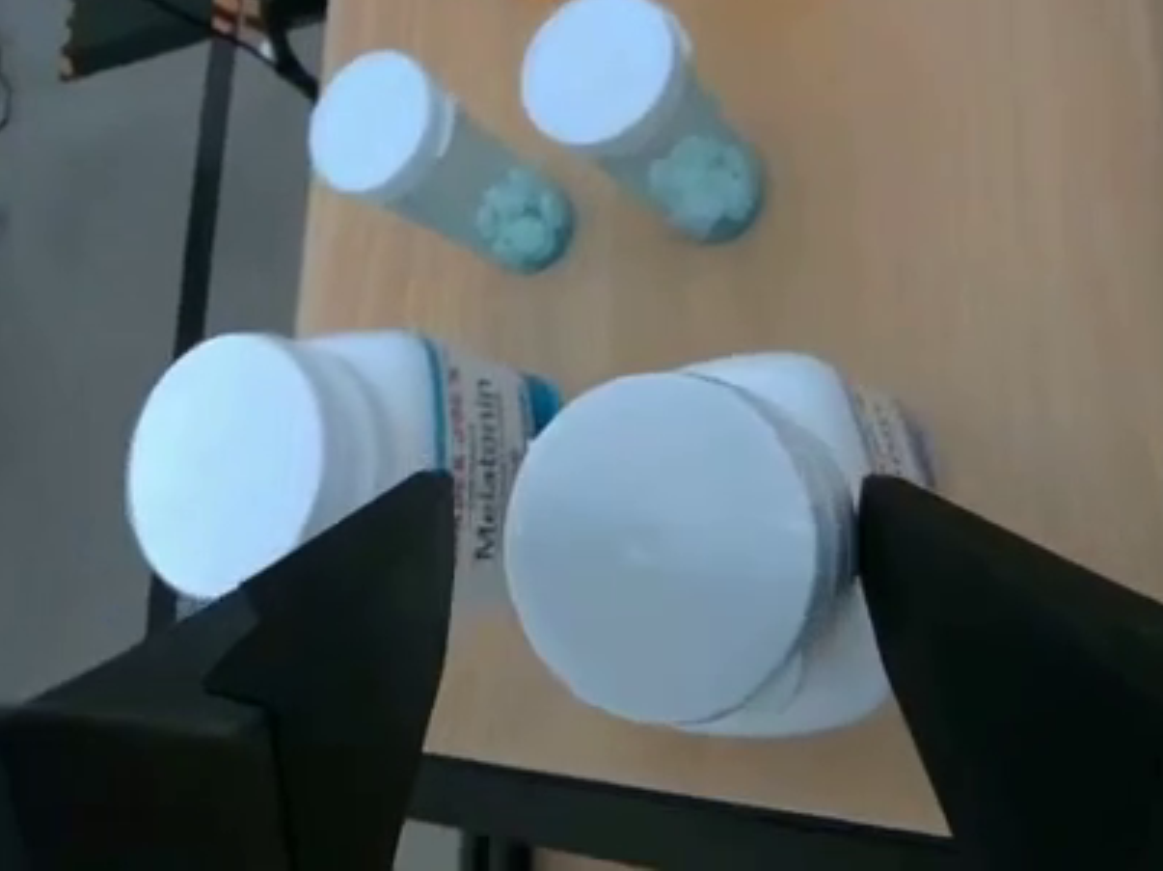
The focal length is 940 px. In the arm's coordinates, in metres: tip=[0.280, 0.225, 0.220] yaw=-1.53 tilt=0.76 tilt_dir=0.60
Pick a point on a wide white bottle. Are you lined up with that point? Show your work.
Wide white bottle: pixel (672, 539)
Where the gripper would land, going straight down: (664, 522)
Error right in the picture: about 0.004 m
Error up in the picture: about -0.003 m
Picture right, in the arm's axes = (cos(yaw), sin(yaw)) = (cos(-1.53), sin(-1.53)) = (0.041, -0.999)
Picture up, in the arm's axes = (-sin(yaw), cos(yaw)) = (0.999, 0.041)
Move = error right * picture right + error up * picture up = 0.004 * (0.041, -0.999) + (-0.003) * (0.999, 0.041) = (-0.003, -0.004) m
New position = tip + move = (0.280, 0.225) + (-0.003, -0.004) = (0.277, 0.221) m
Length of the move = sqrt((-0.003)^2 + (-0.004)^2) = 0.005 m
Lined up (within 0.02 m)? 0.005 < 0.02, so yes
